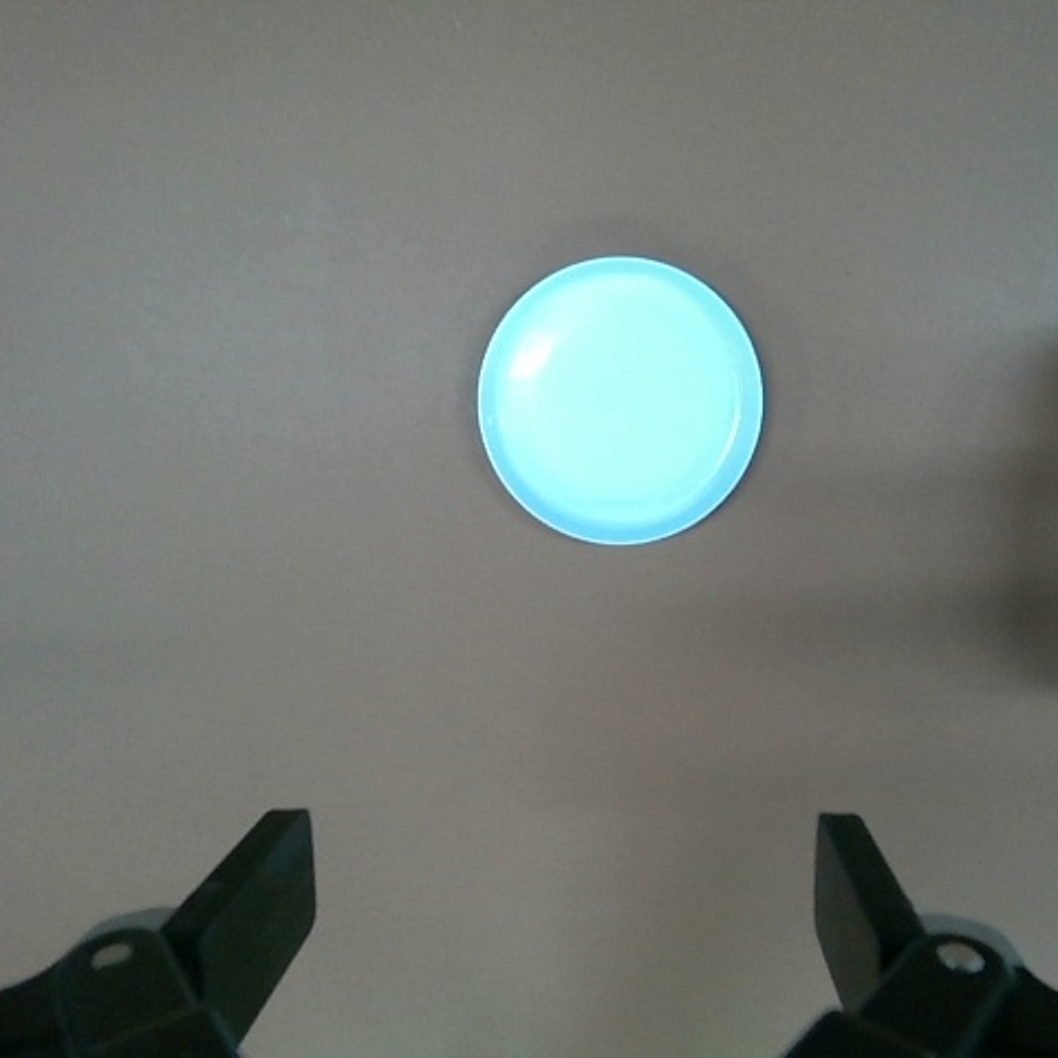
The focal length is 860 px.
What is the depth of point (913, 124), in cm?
54.5
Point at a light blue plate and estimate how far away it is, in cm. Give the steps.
Pixel: (622, 380)
Edges: (620, 258), (620, 543)
Size in the image = 543 − 258 = 285 px
True size ≈ 18.5 cm
Distance = focal length × true size / size in the image = 860 × 18.5 / 285 = 55.8 cm
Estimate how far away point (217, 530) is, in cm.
59.1
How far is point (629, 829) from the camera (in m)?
0.622
